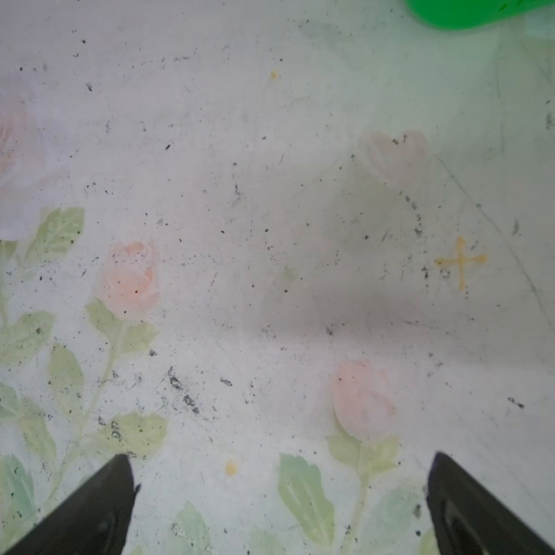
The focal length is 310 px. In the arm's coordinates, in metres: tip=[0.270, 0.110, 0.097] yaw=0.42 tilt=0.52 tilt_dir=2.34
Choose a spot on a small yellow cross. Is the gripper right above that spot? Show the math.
Small yellow cross: pixel (462, 259)
Spot straight below the gripper: (306, 387)
Gap right in the image ~ 0.086 m
Gap up in the image ~ 0.068 m
Image right, in the arm's axes = (cos(yaw), sin(yaw)) = (cos(0.42), sin(0.42)) = (0.913, 0.408)
Image up, in the arm's axes = (-sin(yaw), cos(yaw)) = (-0.408, 0.913)
Move = gap right * image right + gap up * image up = 0.086 * (0.913, 0.408) + 0.068 * (-0.408, 0.913) = (0.051, 0.097) m
Target = tip + move = (0.270, 0.110) + (0.051, 0.097) = (0.321, 0.207) m
Distance to move = sqrt(0.051**2 + 0.097**2) = 0.110 m
Lined up (within 0.02 m)? 0.110 >= 0.02, so no
